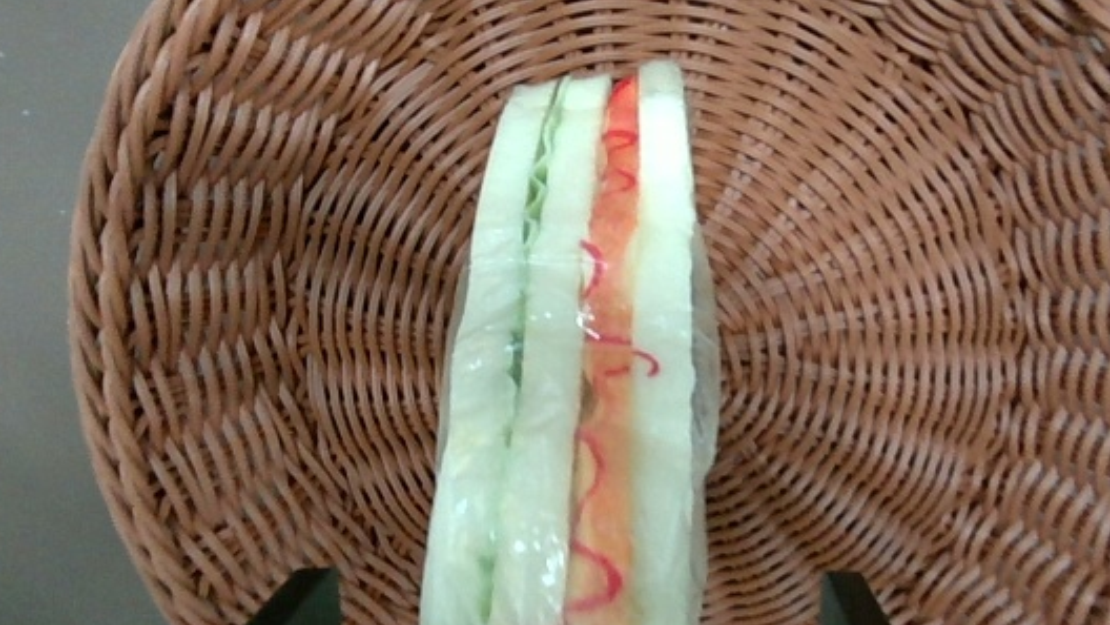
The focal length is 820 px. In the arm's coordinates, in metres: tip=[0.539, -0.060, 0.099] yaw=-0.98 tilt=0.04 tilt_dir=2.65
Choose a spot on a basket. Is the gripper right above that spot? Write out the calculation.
Basket: pixel (974, 207)
Going straight down, the gripper lands at: (586, 583)
Error right in the image ≈ 0.104 m
Error up in the image ≈ 0.071 m
Image right, in the arm's axes = (cos(yaw), sin(yaw)) = (cos(-0.98), sin(-0.98)) = (0.557, -0.830)
Image up, in the arm's axes = (-sin(yaw), cos(yaw)) = (0.830, 0.557)
Move = error right · image right + error up · image up = 0.104 · (0.557, -0.830) + 0.071 · (0.830, 0.557) = (0.117, -0.047) m
Target = tip + move = (0.539, -0.060) + (0.117, -0.047) = (0.656, -0.107) m
Length of the move = √(0.117² + (-0.047)²) = 0.126 m
Lined up (within 0.02 m)? 0.126 ≥ 0.02, so no
